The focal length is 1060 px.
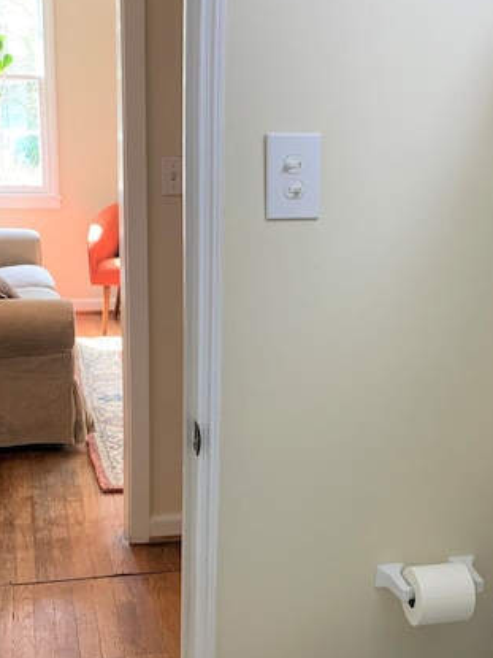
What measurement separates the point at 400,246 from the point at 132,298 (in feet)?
5.36

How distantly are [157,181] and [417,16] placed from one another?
5.25 ft

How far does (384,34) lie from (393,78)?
7 centimetres

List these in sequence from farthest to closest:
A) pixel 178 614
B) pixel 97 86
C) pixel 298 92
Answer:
pixel 97 86
pixel 178 614
pixel 298 92

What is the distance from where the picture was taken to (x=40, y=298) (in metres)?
4.46

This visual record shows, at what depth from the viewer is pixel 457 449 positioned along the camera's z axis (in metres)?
1.95

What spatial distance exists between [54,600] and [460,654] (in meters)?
1.49

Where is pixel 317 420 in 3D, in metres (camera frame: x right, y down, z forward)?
(0.13, 0.16, 1.87)

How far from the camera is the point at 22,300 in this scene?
4.26 m

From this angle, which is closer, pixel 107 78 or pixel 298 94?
pixel 298 94

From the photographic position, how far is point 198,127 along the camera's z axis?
1718mm

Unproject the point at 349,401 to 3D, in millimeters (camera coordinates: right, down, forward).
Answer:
(184, 130, 1878)

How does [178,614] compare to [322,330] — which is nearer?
[322,330]

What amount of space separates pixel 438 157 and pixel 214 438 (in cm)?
61

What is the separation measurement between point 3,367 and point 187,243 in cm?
248

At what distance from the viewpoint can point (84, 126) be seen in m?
7.10

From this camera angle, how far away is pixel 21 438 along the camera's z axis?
14.0 ft

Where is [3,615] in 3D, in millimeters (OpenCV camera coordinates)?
(-703, 831, 3039)

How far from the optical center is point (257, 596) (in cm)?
191

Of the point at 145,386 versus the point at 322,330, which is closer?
the point at 322,330

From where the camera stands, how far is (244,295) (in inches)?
70.2

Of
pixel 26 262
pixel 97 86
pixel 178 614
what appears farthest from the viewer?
pixel 97 86

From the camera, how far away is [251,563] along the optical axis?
190cm
